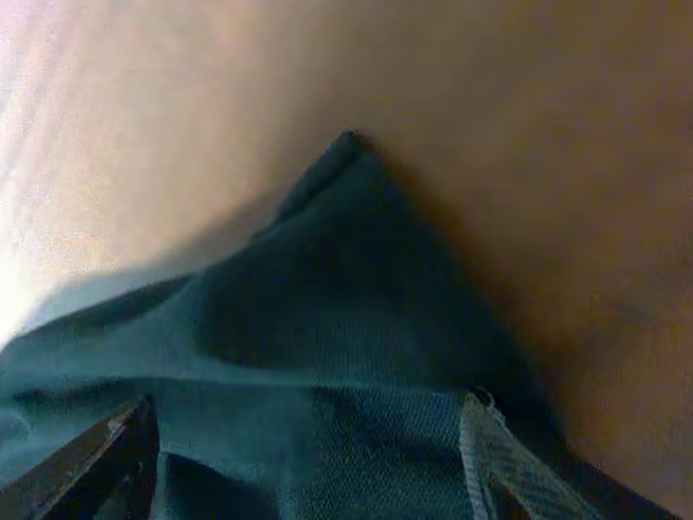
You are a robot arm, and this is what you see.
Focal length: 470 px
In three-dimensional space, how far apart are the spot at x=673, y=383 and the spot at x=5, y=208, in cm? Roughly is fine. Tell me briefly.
Around 25 cm.
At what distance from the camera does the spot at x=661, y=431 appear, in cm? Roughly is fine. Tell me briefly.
8 cm or so.
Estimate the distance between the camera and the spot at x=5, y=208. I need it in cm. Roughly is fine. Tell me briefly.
Approximately 20 cm.
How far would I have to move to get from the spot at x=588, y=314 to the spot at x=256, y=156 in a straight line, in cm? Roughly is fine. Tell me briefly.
Best guess: 8 cm.
